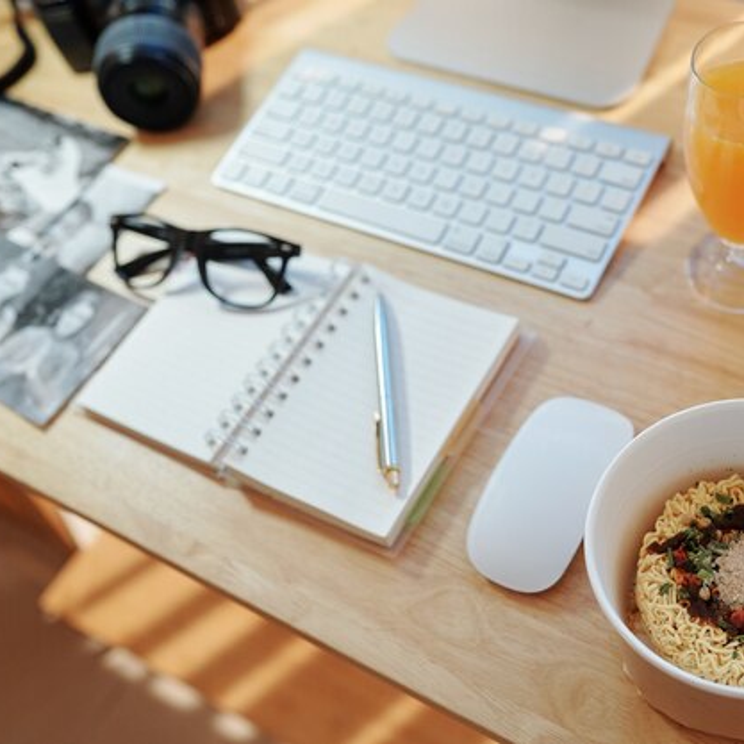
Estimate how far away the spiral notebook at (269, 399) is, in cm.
77.2
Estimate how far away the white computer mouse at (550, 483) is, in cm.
69.2
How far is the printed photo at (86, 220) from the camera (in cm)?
93.6
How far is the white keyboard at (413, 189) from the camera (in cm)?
89.2
